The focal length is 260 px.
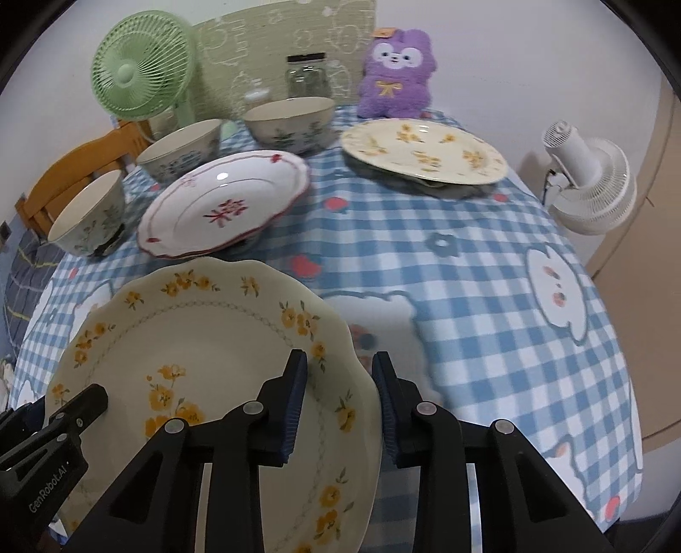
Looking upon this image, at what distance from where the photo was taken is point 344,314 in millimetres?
166

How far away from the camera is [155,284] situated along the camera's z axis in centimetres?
14.8

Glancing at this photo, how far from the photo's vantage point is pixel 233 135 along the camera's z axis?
40.5 cm

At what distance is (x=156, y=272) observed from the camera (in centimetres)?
14.8

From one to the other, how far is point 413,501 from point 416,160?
13.25 inches

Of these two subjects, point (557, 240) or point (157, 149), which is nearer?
point (557, 240)

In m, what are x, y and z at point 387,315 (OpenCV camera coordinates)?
(0.032, 0.015, 0.165)

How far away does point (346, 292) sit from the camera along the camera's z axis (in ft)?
0.58

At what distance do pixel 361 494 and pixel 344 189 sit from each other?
9.86 inches

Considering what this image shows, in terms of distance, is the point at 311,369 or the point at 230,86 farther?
the point at 230,86

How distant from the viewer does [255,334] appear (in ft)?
0.48

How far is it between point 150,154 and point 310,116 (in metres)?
0.23

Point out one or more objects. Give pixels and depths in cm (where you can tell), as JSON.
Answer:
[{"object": "red-patterned plate", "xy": [221, 204], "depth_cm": 24.4}, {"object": "green fan", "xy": [141, 72]}, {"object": "blue checked tablecloth", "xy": [490, 298], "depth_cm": 16.8}]

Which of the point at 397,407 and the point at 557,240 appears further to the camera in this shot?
the point at 557,240

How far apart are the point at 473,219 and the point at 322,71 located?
15.15 inches

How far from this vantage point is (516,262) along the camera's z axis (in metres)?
0.19

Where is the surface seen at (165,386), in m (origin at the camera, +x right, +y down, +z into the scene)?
(-0.105, 0.057, 0.126)

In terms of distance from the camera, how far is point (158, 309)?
15.0 centimetres
